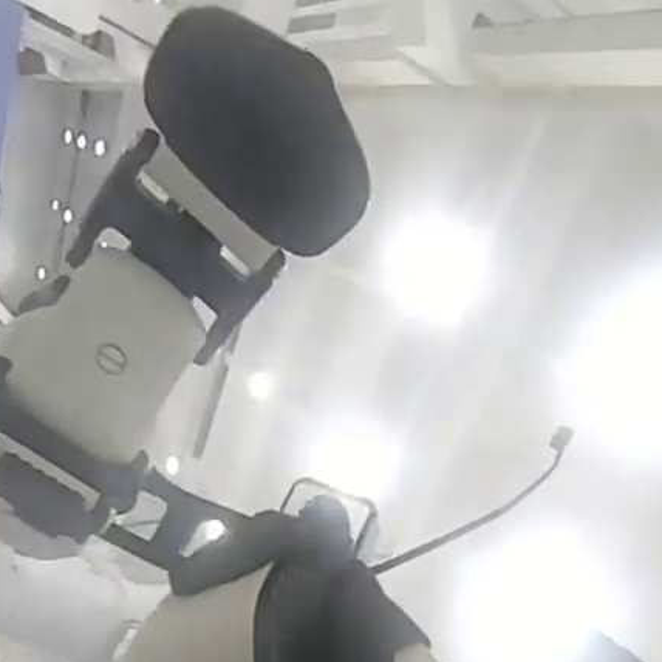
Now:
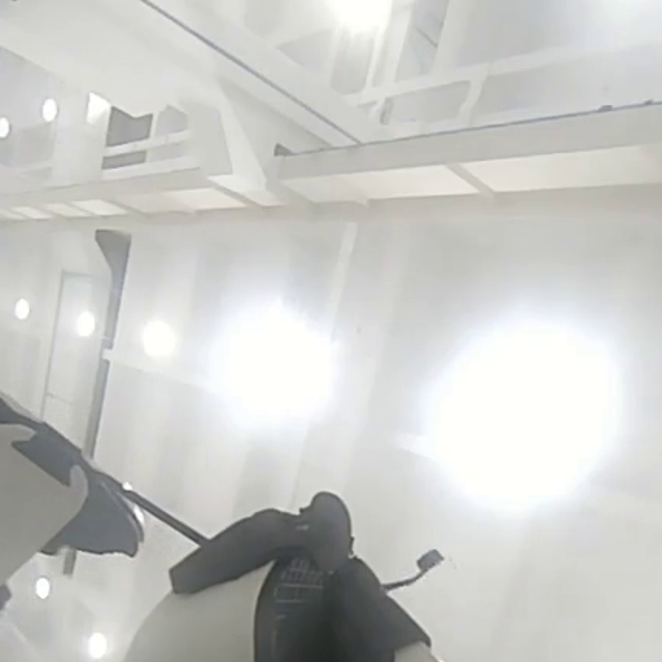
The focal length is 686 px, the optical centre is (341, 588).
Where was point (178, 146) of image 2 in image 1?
[371, 9]
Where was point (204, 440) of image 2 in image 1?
[346, 337]
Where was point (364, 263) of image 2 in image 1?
[548, 161]
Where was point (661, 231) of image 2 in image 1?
out of view
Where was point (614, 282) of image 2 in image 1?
out of view
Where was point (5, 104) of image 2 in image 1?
out of view
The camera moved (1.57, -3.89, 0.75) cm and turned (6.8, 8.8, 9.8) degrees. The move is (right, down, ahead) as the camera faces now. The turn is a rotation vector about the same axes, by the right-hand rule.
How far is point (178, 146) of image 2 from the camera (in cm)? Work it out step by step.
Same point in image 1: (371, 9)
Lens distortion: small
Corrected for the turn = (371, 9) rotated by (-6.8, -8.8, -9.8) degrees = (182, 140)
Parallax in y = 140 − 146 = -6 px, too small to triangulate
Depth by eye ≈ 543.5 cm
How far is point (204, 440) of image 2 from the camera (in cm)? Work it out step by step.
Same point in image 1: (346, 337)
Lens distortion: small
Corrected for the turn = (346, 337) rotated by (-6.8, -8.8, -9.8) degrees = (207, 434)
Parallax in y = 434 − 440 = -6 px, too small to triangulate
Depth by eye ≈ 560.8 cm
